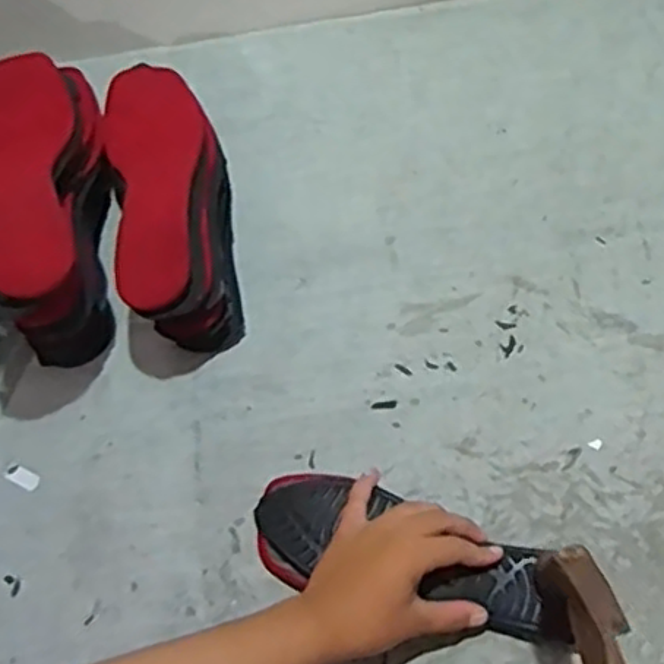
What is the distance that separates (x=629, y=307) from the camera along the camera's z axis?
0.678 metres

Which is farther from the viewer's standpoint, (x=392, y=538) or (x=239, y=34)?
(x=239, y=34)

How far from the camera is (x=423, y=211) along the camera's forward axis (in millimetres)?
732

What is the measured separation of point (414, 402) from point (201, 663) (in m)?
0.263

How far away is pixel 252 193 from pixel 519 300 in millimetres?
260

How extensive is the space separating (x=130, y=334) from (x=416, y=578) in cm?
31.3

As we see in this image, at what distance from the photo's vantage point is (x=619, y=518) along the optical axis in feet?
1.994

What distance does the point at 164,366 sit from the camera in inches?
27.27

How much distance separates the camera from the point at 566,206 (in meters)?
0.720

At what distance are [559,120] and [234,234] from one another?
322 mm

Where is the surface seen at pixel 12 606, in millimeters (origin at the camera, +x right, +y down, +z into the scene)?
(-222, 192, 626)

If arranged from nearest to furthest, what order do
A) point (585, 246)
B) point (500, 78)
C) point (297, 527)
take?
point (297, 527) → point (585, 246) → point (500, 78)

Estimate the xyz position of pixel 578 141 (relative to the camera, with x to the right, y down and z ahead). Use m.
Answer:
(0.230, -0.178, 0.747)

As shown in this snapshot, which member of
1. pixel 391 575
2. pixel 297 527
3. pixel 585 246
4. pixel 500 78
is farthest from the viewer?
pixel 500 78

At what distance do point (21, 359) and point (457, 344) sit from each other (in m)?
0.360

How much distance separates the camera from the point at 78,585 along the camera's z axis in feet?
2.053

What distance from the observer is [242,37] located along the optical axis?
2.736 ft

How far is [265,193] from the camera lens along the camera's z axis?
2.485 feet

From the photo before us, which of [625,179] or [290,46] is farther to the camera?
[290,46]

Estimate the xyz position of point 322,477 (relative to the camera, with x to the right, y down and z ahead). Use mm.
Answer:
(-5, 107, 626)

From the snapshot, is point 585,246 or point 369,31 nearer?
point 585,246

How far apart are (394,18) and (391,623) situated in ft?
1.934

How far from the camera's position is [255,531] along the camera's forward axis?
631 mm
